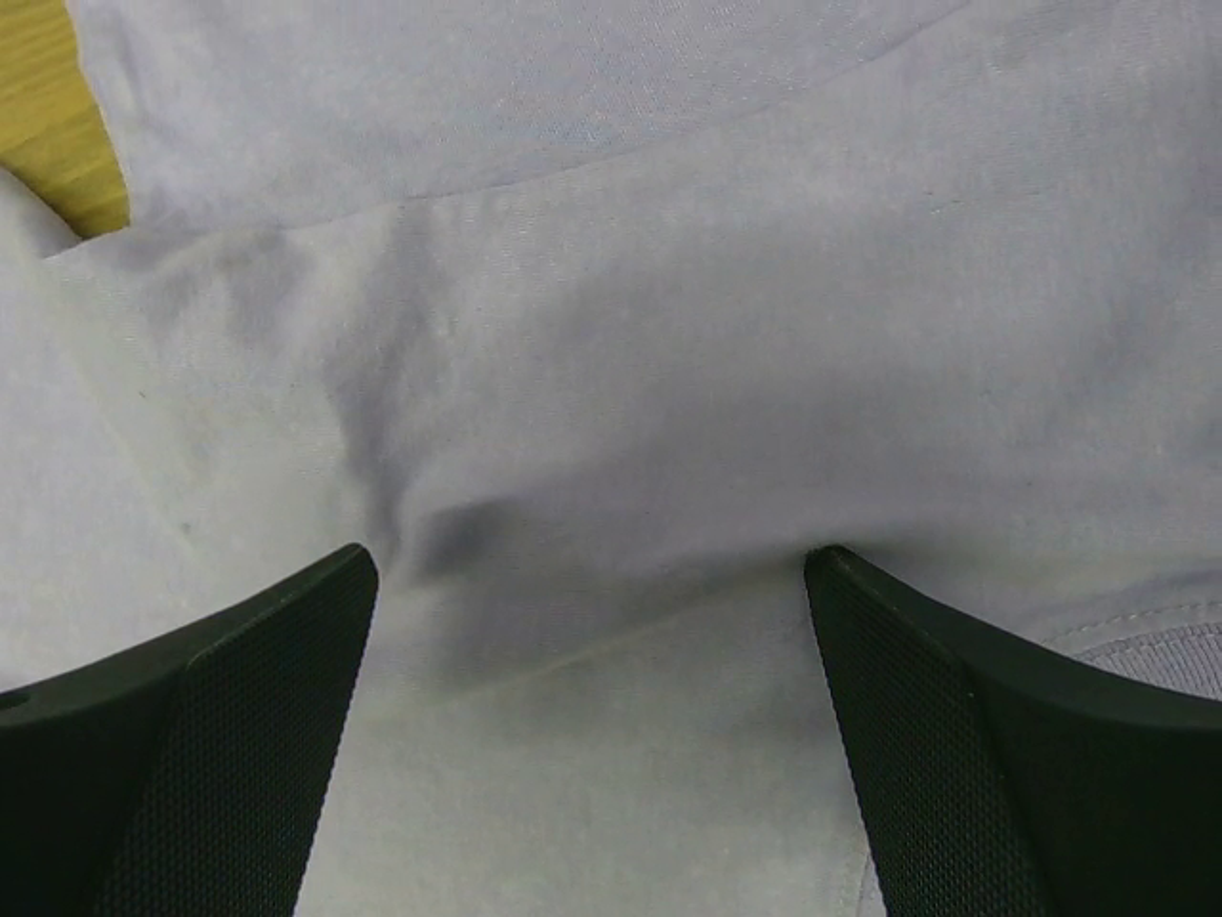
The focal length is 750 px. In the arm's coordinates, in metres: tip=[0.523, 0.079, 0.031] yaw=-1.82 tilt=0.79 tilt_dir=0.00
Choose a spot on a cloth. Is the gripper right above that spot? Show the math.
Cloth: pixel (892, 314)
Where the gripper would land: (602, 547)
Gap right in the picture: about 0.057 m
Gap up in the picture: about 0.048 m
Picture right, in the arm's axes = (cos(yaw), sin(yaw)) = (cos(-1.82), sin(-1.82)) = (-0.247, -0.969)
Picture up, in the arm's axes = (-sin(yaw), cos(yaw)) = (0.969, -0.247)
Move = gap right * picture right + gap up * picture up = 0.057 * (-0.247, -0.969) + 0.048 * (0.969, -0.247) = (0.032, -0.067) m
New position = tip + move = (0.523, 0.079) + (0.032, -0.067) = (0.555, 0.012) m
Length of the move = sqrt(0.032^2 + (-0.067)^2) = 0.074 m
Lined up (within 0.02 m)? 0.074 >= 0.02, so no
